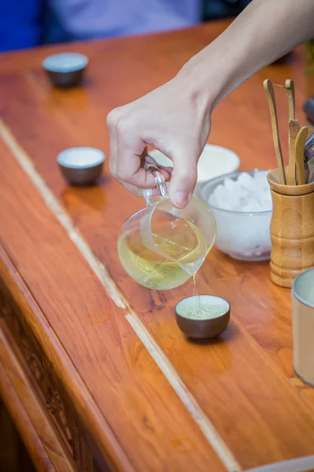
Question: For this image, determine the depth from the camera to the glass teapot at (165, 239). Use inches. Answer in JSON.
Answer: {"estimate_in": 48.1}

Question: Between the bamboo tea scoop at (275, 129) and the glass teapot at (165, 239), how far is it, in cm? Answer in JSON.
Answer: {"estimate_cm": 16.8}

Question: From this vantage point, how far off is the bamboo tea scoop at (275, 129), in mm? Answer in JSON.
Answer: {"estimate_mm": 1205}

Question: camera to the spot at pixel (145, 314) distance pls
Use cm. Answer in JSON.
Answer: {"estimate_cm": 124.2}

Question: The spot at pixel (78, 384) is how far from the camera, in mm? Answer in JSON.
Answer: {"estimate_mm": 1134}

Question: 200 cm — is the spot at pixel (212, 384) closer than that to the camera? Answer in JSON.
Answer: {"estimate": true}

